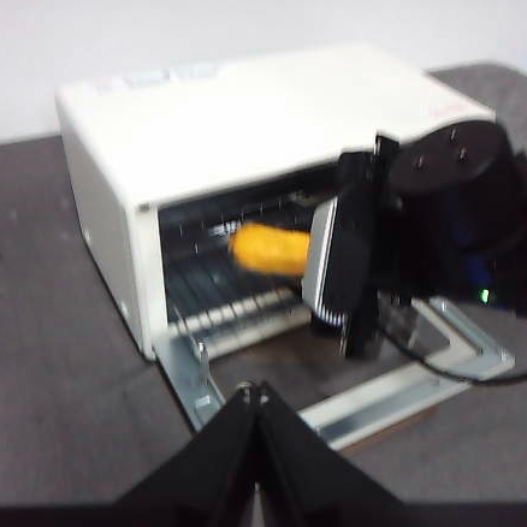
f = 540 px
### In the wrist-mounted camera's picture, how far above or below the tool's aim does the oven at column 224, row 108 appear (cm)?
up 5.1

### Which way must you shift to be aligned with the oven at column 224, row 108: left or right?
left

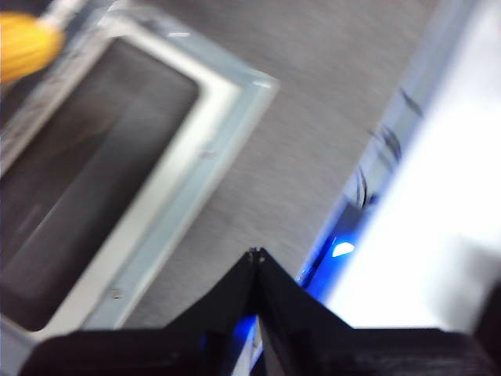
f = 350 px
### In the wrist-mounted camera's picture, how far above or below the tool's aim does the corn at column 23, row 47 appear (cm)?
up 7.6

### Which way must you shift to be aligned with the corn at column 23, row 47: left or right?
left

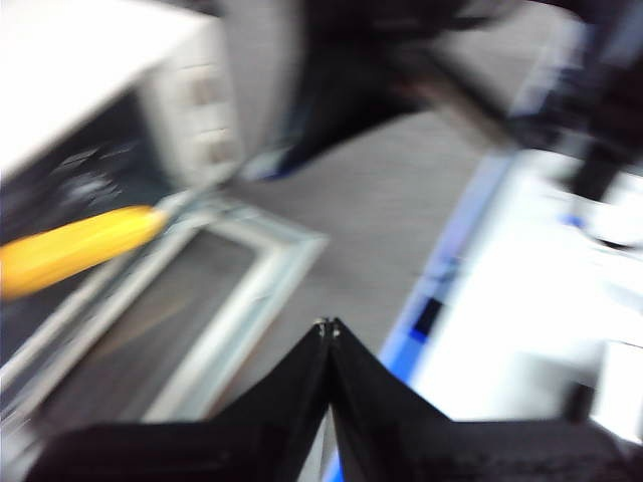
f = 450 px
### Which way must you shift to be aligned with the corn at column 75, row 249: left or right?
left

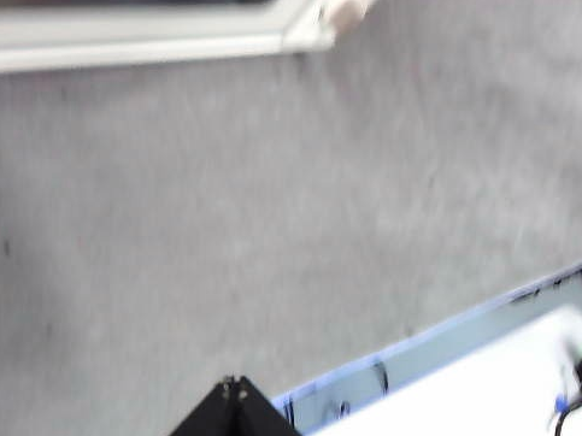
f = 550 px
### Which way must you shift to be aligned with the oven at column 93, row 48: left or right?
left

